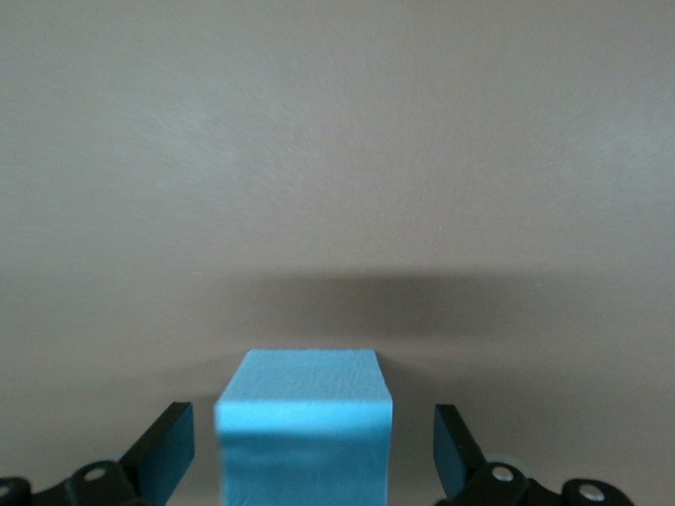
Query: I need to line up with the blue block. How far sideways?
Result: Left by 2 millimeters
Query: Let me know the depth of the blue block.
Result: 138 millimeters
